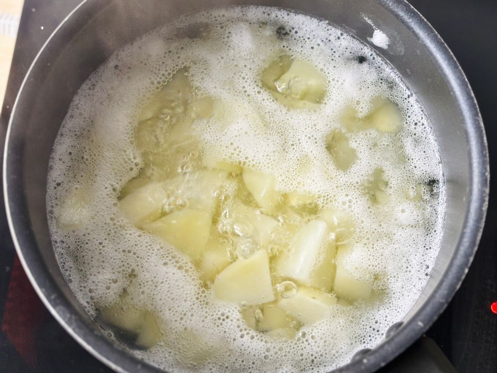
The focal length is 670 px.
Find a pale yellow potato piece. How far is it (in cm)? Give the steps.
Position in the image: (310, 257)
Endpoints: (303, 284), (318, 220)
Apparent size = √((318 − 303)² + (284 − 220)²) = 66 px
Actual size ≈ 3.0 cm
Depth = focal length × actual size ÷ apparent size = 670 × 3.0 ÷ 66 = 30.5 cm
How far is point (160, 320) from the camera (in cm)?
30.1
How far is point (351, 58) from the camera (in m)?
0.328
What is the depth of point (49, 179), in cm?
30.5
